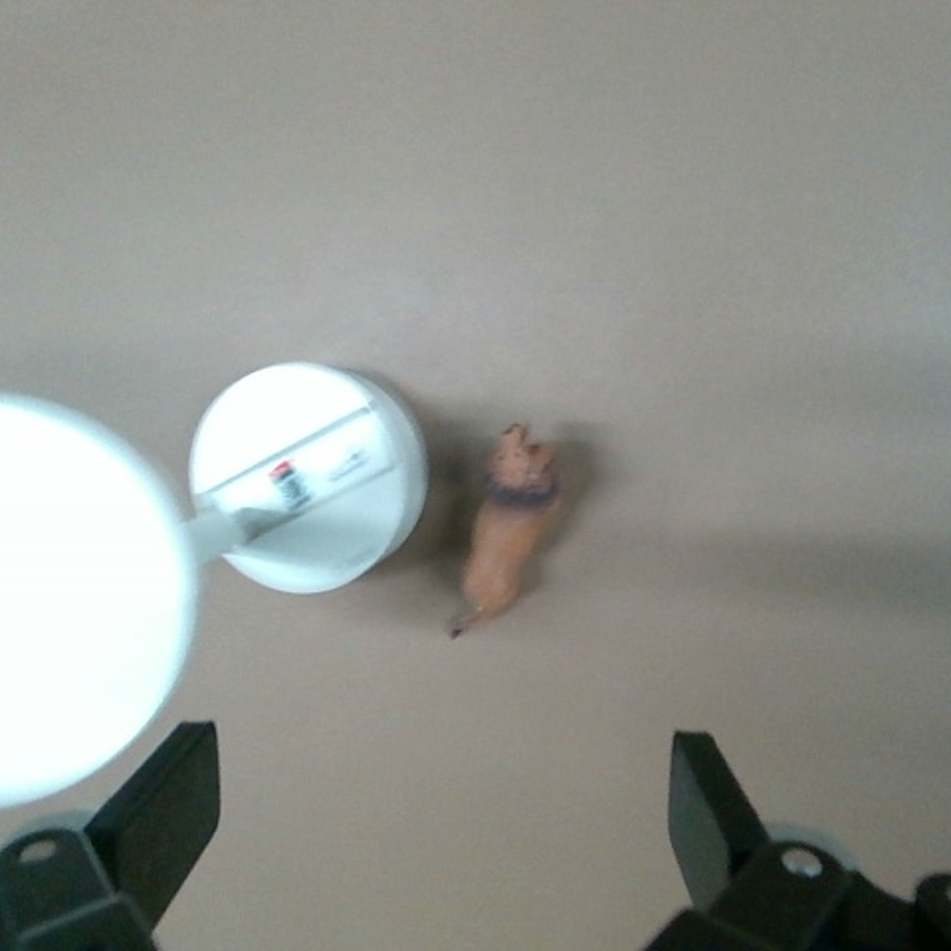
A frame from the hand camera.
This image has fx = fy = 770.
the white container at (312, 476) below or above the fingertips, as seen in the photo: Above.
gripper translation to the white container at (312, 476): Left: 0.08 meters, up: 0.05 meters, forward: 0.24 meters.
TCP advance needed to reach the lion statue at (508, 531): 0.18 meters.
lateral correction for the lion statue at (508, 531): Right.
